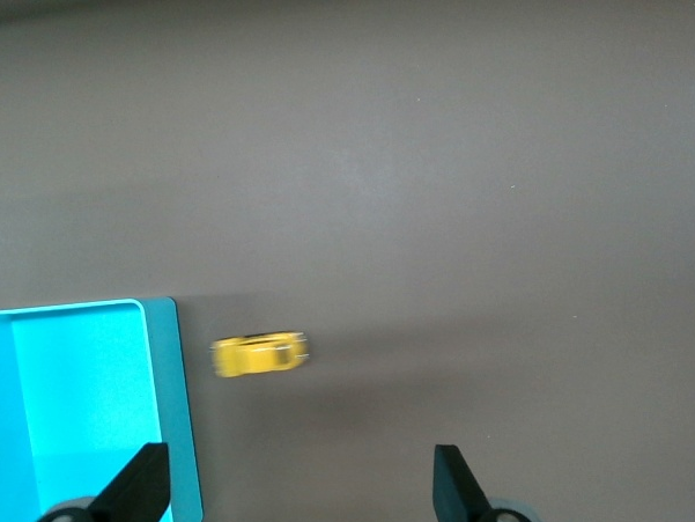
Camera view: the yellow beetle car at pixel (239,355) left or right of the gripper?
left
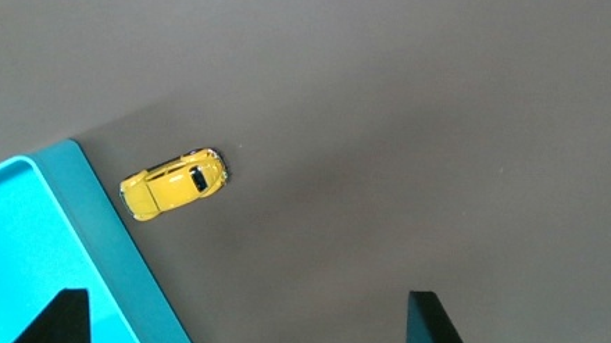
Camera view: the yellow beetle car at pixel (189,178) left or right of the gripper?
left
